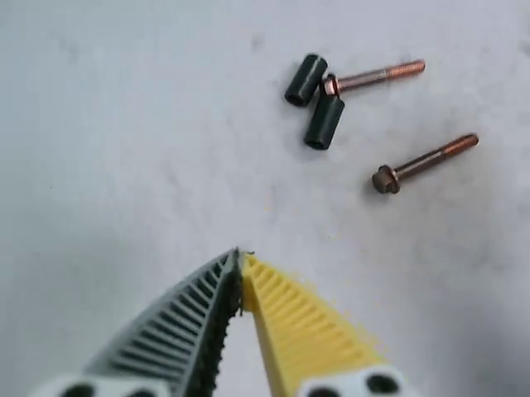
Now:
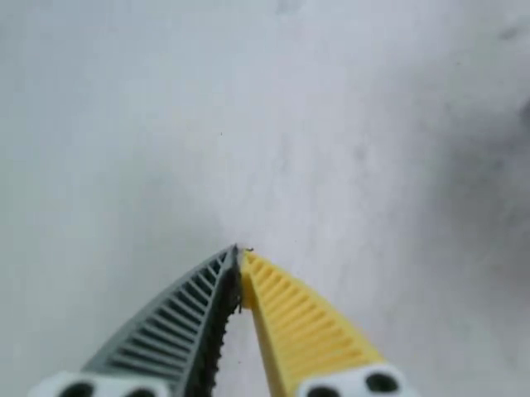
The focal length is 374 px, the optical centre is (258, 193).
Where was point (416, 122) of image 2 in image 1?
[204, 125]
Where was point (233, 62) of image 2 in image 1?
[38, 105]
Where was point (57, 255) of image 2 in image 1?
out of view
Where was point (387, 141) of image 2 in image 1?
[188, 145]
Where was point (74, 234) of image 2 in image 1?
out of view
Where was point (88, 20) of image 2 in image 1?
out of view
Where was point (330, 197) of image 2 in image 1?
[157, 204]
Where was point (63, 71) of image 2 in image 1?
out of view
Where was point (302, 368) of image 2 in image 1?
on the gripper
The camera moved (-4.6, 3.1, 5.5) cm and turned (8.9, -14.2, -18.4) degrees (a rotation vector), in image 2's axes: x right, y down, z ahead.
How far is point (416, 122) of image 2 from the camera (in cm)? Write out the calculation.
Match in image 1: (204, 125)
Lens distortion: small
Corrected for the turn = (204, 125) rotated by (-8.9, 14.2, 18.4) degrees = (311, 185)
Shift in x = 311 - 416 = -105 px
Pixels from centre = 311 - 258 = 53 px
Depth = (focal length * move right - pixels from centre * move ahead) / shift = (374 * (-4.6) - 53 * 5.5) / (-105) = (-1720.4 - 291.5) / (-105) = -2011.9 / (-105) = 19.2 cm
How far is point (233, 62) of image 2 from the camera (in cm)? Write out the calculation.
Match in image 1: (38, 105)
Lens distortion: small
Corrected for the turn = (38, 105) rotated by (-8.9, 14.2, 18.4) degrees = (177, 126)
Shift in y = 126 - 62 = 64 px
Pixels from centre = 126 - 193 = -67 px
Depth = (focal length * move down - pixels from centre * move ahead) / shift = (374 * 3.1 - (-67) * 5.5) / 64 = (1159.4 - (-368.5)) / 64 = 1527.9 / 64 = 23.9 cm
